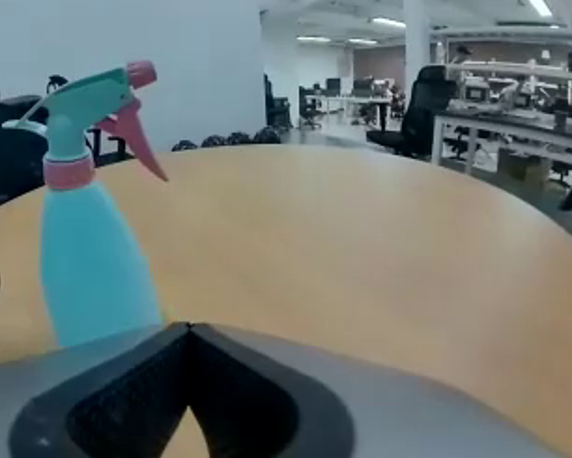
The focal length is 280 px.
The camera is separated from pixel (161, 380) by 0.080 meters.
In the real scene, pixel (49, 60) and pixel (402, 171) are separated by 2.517 meters, point to point.
Behind pixel (28, 232), at a greater camera distance, sits pixel (402, 171), by 0.333 meters.
The distance from the camera to pixel (215, 94) is 2.712 meters.
Out of pixel (247, 77) and pixel (49, 60), the one further from the camera is pixel (247, 77).
Along the camera's viewing axis, pixel (296, 326) is 0.231 meters out.
Taking depth into account, pixel (215, 94) and pixel (296, 326) are 2.984 meters apart.
